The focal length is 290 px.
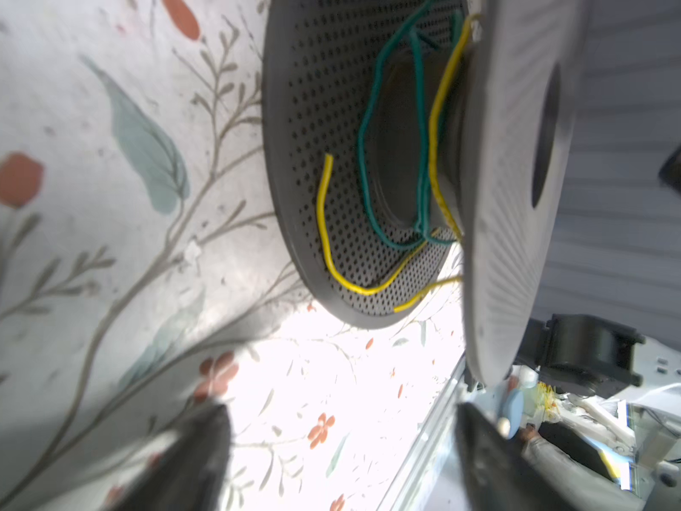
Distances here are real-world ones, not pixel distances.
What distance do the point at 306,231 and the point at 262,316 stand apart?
0.034 meters

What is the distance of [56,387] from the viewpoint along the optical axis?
6.4 centimetres

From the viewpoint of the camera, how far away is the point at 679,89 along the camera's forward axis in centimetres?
43.3

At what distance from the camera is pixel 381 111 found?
0.441ft

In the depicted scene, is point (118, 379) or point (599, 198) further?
point (599, 198)

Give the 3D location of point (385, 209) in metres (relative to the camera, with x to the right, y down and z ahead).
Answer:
(0.024, -0.023, 0.152)

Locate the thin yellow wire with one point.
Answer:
[325, 247]

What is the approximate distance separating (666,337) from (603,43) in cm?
51.4

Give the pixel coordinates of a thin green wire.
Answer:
(361, 154)

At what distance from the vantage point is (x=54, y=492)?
0.218ft

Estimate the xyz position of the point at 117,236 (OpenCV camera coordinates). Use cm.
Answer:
(-5.2, -0.4, 6.7)

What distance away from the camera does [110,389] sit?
0.072 m

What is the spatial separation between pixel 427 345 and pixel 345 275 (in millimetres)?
143

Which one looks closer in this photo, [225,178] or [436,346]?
[225,178]

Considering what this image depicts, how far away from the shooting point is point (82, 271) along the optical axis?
6.4 cm

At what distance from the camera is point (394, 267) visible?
17.1 cm

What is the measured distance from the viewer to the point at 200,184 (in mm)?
80

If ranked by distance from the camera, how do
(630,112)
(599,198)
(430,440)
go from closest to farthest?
(430,440) < (630,112) < (599,198)

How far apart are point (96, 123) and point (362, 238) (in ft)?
0.340
